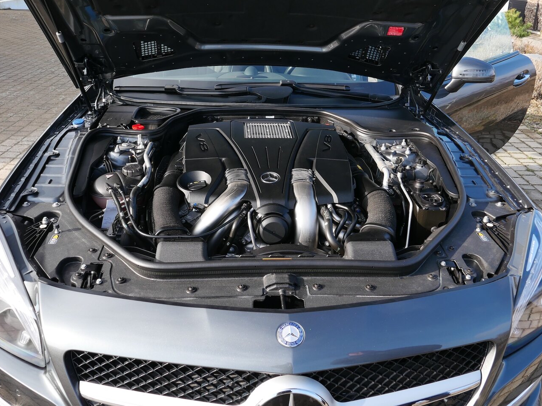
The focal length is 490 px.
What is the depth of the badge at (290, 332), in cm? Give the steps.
Endpoints: (276, 334), (305, 334)
Real size ≈ 5.8 cm
Size in the image = 305 − 276 = 29 px
Distance from the camera = focal length × real size ÷ size in the image = 490 × 5.8 ÷ 29 = 98.0 cm
